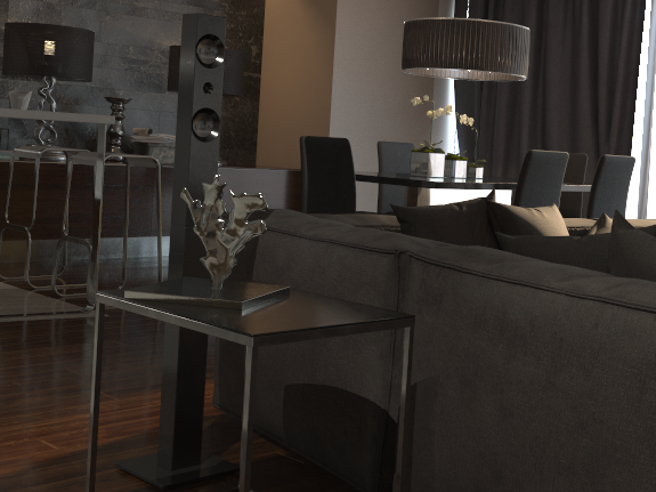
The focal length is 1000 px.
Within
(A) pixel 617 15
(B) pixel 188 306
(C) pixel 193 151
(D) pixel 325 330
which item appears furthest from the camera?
(A) pixel 617 15

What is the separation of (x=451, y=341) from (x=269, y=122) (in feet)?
22.2

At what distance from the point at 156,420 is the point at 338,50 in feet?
17.6

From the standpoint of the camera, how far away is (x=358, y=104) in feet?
28.0

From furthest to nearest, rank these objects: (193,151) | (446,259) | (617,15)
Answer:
(617,15) > (193,151) > (446,259)

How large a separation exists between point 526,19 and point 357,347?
6.62 m

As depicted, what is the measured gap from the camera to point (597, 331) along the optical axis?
6.46ft

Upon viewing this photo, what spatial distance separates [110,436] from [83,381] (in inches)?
28.1

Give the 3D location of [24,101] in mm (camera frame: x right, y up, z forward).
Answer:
(-1572, 766, 5473)

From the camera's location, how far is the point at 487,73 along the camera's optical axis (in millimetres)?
6065

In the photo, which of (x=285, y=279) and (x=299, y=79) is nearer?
(x=285, y=279)

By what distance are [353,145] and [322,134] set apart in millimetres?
308

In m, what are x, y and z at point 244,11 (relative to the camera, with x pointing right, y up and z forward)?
(-0.72, 2.04, 8.82)

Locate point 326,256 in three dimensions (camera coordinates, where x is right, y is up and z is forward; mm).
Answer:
(-1, -28, 2877)

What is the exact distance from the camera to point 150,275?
6751mm

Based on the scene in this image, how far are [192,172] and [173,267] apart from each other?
27 cm

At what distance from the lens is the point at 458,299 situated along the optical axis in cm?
236

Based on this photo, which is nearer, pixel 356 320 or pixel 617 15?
pixel 356 320

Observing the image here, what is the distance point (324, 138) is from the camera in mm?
5563

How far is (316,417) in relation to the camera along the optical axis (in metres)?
2.86

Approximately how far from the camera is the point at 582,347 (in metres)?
1.99

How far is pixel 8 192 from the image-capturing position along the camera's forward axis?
622 cm

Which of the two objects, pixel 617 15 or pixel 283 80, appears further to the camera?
pixel 283 80
